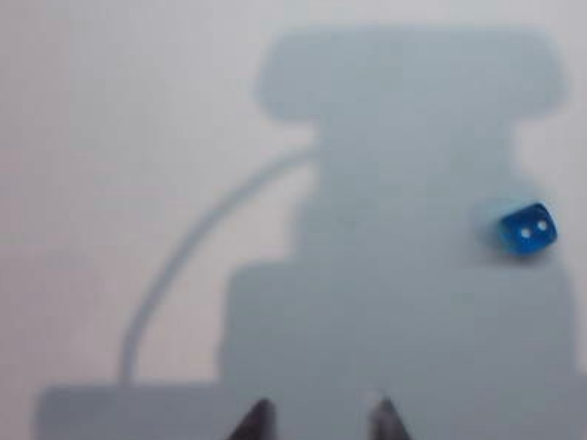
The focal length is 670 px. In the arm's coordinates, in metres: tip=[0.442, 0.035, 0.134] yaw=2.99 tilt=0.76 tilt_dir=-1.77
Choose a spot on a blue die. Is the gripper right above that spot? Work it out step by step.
Blue die: at (525, 231)
Going straight down, the gripper lands at: (343, 341)
Offset right in the image: about 0.047 m
Offset up in the image: about 0.029 m
Image right, in the arm's axes = (cos(yaw), sin(yaw)) = (cos(2.99), sin(2.99)) = (-0.989, 0.151)
Image up, in the arm's axes = (-sin(yaw), cos(yaw)) = (-0.151, -0.989)
Move = offset right * image right + offset up * image up = 0.047 * (-0.989, 0.151) + 0.029 * (-0.151, -0.989) = (-0.051, -0.022) m
Goal = tip + move = (0.442, 0.035) + (-0.051, -0.022) = (0.391, 0.013) m
Length of the move = sqrt((-0.051)^2 + (-0.022)^2) = 0.056 m
Lined up (within 0.02 m)? 0.056 >= 0.02, so no
